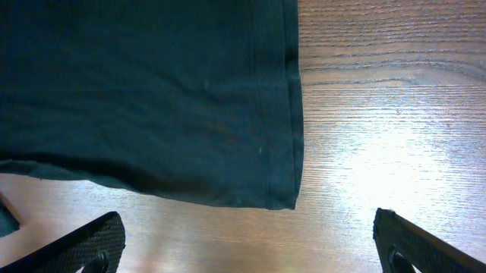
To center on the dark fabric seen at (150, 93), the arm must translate left.
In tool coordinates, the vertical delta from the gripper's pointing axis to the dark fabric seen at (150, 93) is 19 millimetres up.
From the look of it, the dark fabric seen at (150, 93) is 201 millimetres from the camera.
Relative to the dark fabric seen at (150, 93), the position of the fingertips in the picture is lower.
